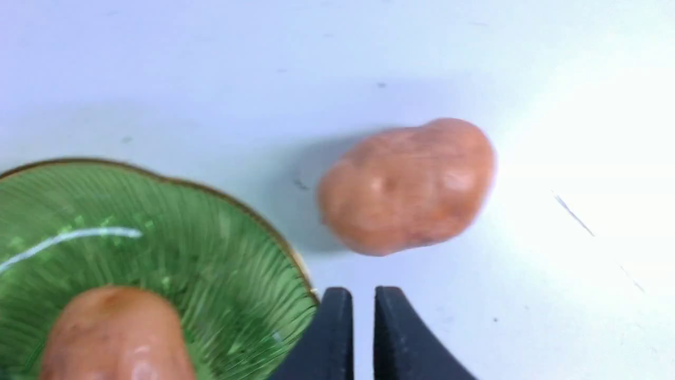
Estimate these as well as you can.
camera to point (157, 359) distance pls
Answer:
About 22 cm.
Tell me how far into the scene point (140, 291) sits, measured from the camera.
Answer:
About 24 cm.
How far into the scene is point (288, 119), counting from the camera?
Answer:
About 27 cm.
